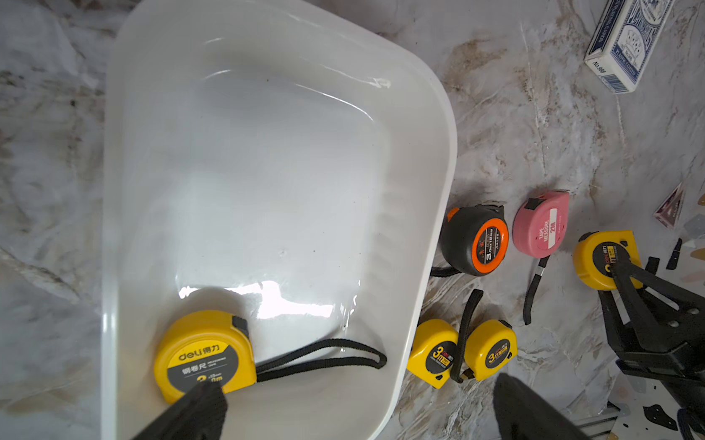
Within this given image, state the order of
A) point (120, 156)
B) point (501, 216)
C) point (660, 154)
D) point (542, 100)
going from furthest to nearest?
point (660, 154)
point (542, 100)
point (501, 216)
point (120, 156)

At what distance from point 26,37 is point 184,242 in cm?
11.3

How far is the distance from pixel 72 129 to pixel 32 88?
0.02 metres

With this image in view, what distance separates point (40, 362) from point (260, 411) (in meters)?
0.13

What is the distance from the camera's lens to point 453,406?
1.049ft

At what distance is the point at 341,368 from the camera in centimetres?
22.3

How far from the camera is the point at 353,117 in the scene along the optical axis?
0.20 meters

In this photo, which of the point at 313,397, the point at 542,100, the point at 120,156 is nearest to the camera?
the point at 120,156

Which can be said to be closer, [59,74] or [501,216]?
[59,74]

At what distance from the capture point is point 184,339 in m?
0.17

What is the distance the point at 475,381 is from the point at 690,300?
0.21 metres

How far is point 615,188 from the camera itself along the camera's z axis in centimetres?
34.0

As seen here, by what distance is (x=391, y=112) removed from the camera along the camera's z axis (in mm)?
192

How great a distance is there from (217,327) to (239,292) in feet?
0.10

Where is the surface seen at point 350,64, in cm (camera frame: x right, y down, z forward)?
(-0.1, -8.1, 16.1)

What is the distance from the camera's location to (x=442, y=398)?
1.017 feet

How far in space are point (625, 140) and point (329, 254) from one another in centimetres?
37.2

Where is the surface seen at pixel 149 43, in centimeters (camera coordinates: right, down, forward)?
(-7.6, -6.2, 11.1)

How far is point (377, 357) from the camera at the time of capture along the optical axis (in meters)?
0.20

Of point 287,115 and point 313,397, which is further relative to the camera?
point 313,397

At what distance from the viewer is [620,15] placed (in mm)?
256

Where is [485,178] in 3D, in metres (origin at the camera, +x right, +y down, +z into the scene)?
(0.125, -0.036, 0.263)
